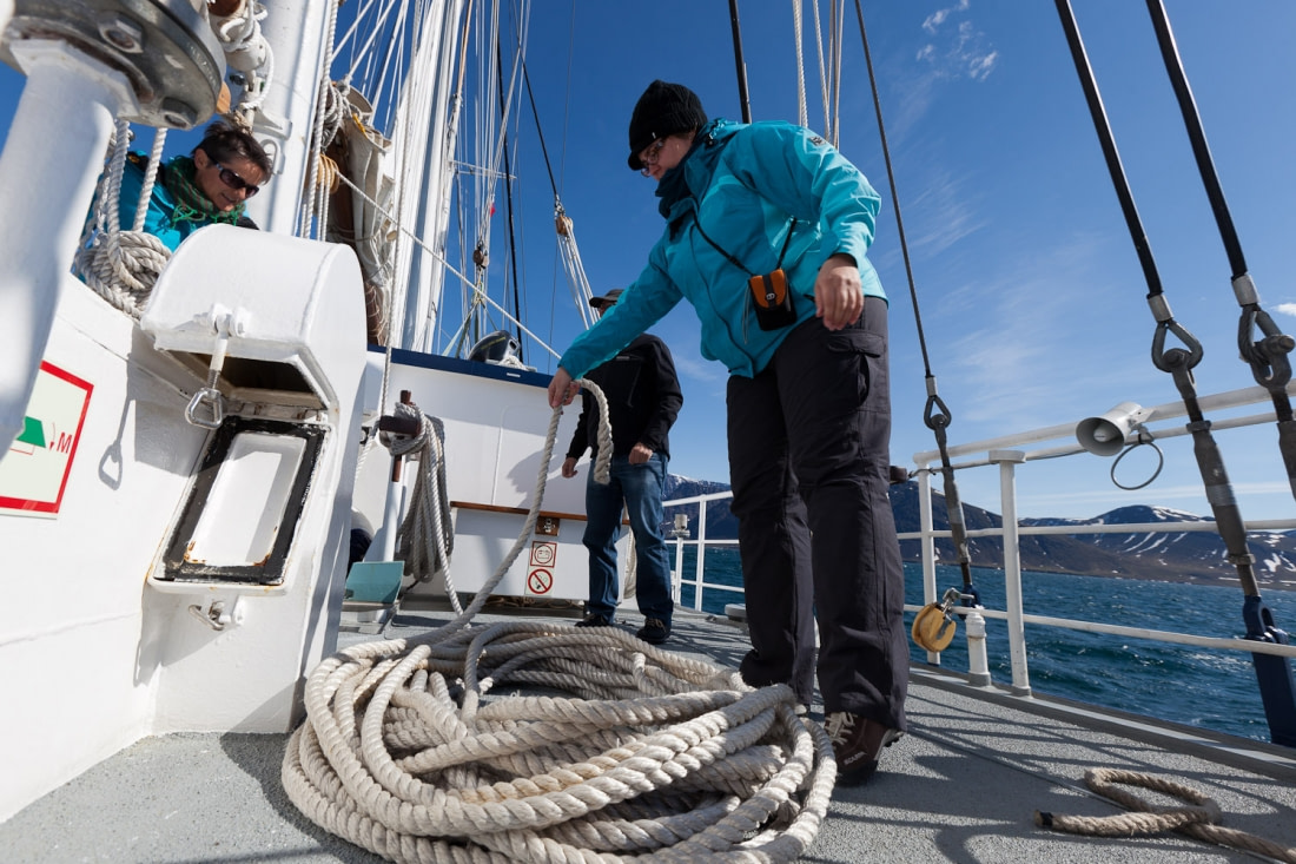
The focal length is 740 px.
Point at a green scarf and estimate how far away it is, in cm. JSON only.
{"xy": [193, 196], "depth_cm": 197.4}
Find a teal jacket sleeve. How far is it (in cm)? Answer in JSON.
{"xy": [807, 183], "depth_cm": 165.9}
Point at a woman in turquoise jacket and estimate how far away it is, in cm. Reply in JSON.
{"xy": [781, 397], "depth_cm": 170.5}
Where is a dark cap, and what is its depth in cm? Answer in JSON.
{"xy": [662, 116], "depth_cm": 197.0}
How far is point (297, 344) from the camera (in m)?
1.273
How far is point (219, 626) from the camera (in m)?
1.414
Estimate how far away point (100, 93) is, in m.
0.799
